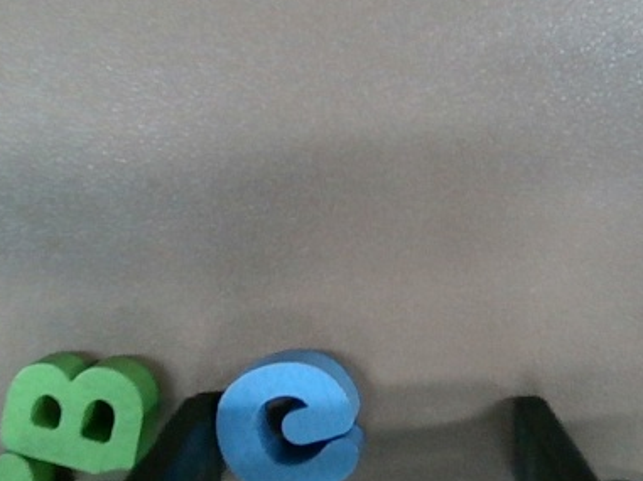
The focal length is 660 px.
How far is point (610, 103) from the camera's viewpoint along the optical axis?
0.130 metres

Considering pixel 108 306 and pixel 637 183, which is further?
pixel 108 306

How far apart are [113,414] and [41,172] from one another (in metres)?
0.058

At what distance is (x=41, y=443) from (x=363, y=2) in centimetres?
12.0

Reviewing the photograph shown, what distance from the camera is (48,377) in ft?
0.509

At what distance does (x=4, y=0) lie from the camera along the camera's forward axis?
0.491ft

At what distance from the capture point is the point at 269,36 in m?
0.141

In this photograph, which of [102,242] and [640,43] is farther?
[102,242]

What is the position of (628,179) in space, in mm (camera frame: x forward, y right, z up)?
(132, 66, 13)

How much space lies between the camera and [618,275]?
0.137 meters

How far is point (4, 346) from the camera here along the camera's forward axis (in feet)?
0.541

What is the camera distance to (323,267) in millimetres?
148

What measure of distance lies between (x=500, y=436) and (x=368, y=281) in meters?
0.046

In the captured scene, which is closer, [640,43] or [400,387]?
[640,43]

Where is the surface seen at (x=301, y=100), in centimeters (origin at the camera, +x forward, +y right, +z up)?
(14.2, -0.4, 3.1)

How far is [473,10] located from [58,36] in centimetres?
9.1

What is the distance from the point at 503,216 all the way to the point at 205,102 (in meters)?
0.070

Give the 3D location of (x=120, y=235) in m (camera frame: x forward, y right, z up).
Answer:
(0.155, -0.045, 0.002)

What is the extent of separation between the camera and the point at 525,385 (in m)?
0.145

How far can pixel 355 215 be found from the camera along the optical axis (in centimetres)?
14.5

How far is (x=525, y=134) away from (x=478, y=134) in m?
0.010
